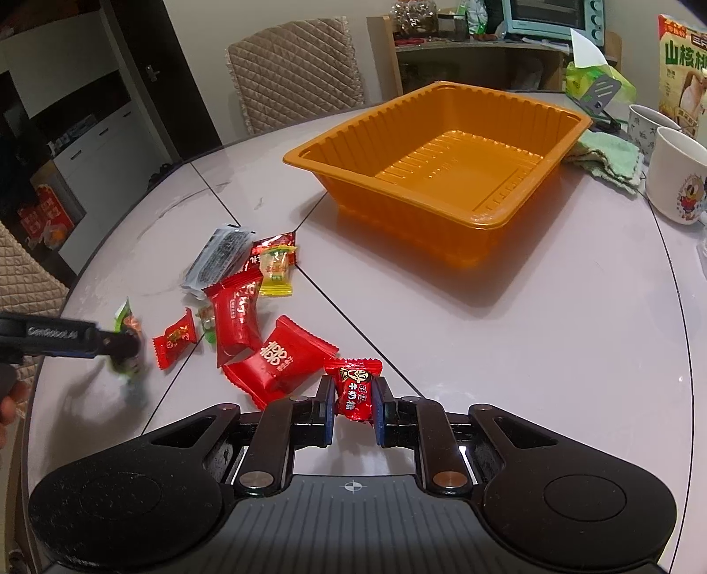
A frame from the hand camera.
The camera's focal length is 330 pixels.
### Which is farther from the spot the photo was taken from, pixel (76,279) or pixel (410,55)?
Pixel (410,55), it's more distant.

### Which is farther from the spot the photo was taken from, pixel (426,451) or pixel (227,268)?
Pixel (227,268), it's more distant.

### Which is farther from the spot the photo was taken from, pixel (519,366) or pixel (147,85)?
Pixel (147,85), it's more distant.

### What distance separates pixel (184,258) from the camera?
Pixel (184,258) sits about 33.7 centimeters away.

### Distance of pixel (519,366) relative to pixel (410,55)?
I get 135.2 centimeters.

